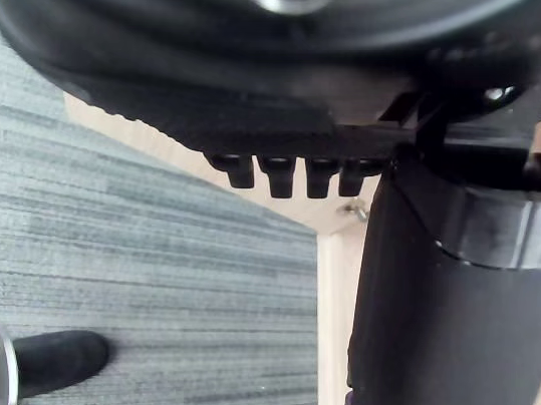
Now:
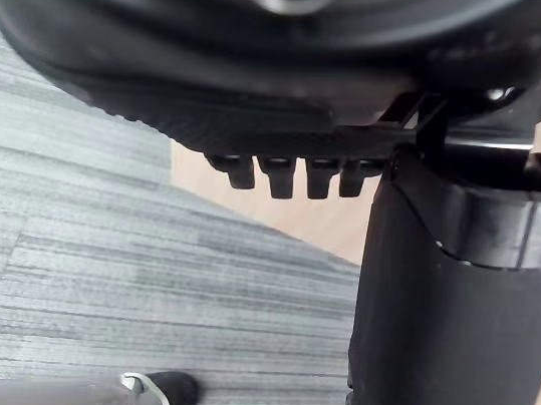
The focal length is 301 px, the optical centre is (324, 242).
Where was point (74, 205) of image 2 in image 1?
out of view
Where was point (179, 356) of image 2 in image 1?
[85, 313]
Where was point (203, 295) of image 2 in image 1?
[114, 248]
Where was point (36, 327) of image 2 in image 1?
out of view
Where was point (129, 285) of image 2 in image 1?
[21, 235]
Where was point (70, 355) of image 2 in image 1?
out of view
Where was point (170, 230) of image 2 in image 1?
[71, 174]
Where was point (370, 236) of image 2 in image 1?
on the gripper
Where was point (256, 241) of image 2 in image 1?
[180, 192]
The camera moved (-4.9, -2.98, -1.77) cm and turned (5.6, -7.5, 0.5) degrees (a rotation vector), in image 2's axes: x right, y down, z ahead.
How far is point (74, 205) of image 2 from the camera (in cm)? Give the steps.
Same point in image 1: out of view, so can't triangulate
Depth ≈ 48.0 cm
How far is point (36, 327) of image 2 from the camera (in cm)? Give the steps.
Same point in image 1: out of view, so can't triangulate
Depth ≈ 40.6 cm
